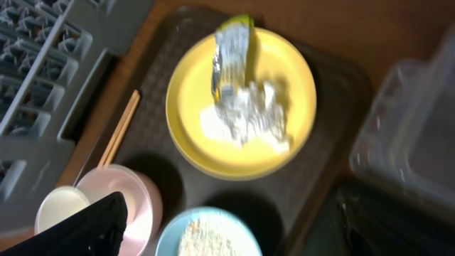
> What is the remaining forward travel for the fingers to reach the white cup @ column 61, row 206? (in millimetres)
The white cup @ column 61, row 206: 121 mm.
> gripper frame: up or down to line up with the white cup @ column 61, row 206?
Go down.
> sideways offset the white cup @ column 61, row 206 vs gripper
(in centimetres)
18.3 cm to the left, more or less.
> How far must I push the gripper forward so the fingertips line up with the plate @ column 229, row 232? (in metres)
Something like 0.126 m.
